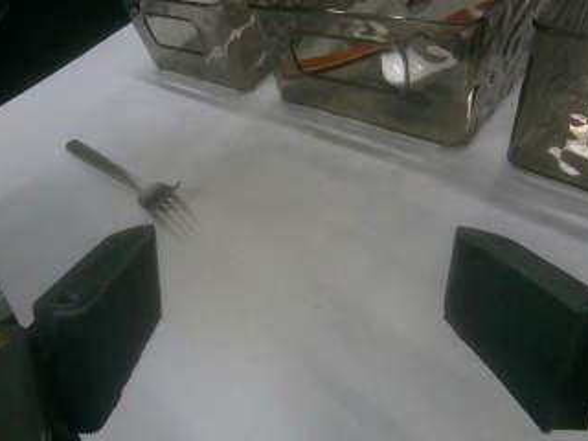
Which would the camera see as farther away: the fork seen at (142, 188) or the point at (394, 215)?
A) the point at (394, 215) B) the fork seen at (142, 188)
B
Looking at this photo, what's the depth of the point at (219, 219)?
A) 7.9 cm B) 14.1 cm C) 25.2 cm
C
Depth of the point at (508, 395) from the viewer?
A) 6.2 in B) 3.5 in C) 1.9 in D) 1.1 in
A
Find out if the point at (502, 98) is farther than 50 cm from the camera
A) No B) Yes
A
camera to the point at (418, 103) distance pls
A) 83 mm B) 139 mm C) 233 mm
C
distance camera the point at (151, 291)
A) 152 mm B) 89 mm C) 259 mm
B
